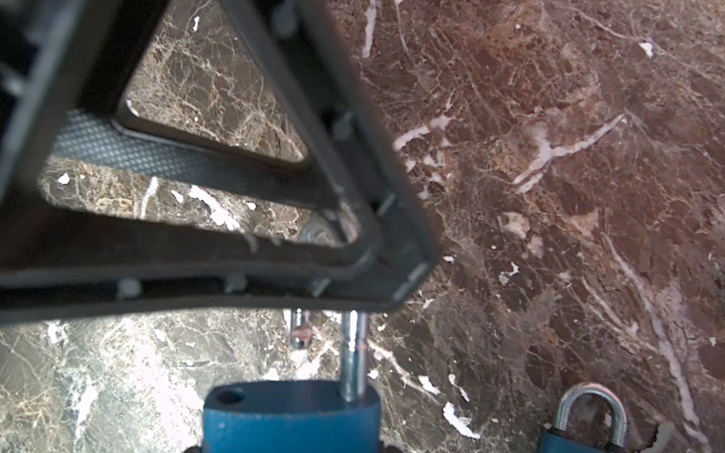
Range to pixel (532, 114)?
25.6 cm
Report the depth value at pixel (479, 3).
26.6 cm
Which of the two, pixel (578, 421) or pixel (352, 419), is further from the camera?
Pixel (578, 421)
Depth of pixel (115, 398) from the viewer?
20.6 cm
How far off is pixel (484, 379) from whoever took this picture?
22.8 cm
